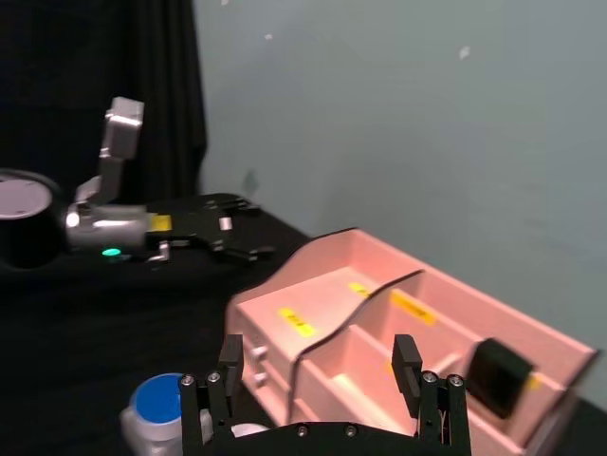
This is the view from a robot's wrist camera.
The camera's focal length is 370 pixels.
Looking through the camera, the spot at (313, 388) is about 0.320 metres away.
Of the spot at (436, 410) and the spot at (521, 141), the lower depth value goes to the spot at (436, 410).
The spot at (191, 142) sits 1.038 metres from the camera.
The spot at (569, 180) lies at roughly 0.412 metres from the camera.
